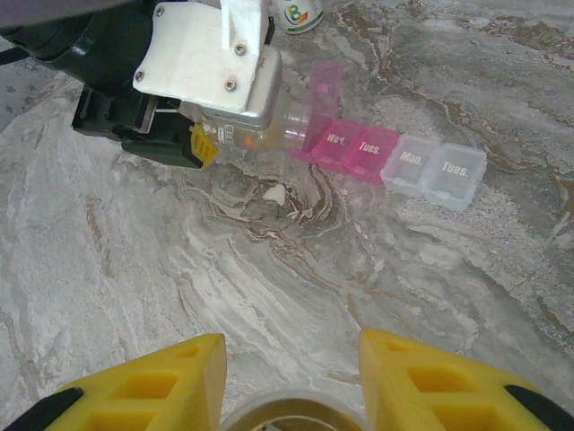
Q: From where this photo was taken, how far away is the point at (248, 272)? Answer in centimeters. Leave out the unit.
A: 26.2
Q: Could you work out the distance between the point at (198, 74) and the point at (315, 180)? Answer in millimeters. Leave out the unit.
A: 130
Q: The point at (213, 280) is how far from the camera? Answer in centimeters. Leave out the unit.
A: 26.9
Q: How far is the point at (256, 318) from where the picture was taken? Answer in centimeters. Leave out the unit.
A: 24.2
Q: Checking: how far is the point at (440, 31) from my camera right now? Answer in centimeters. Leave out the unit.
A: 31.5
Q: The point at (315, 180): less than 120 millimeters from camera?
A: No
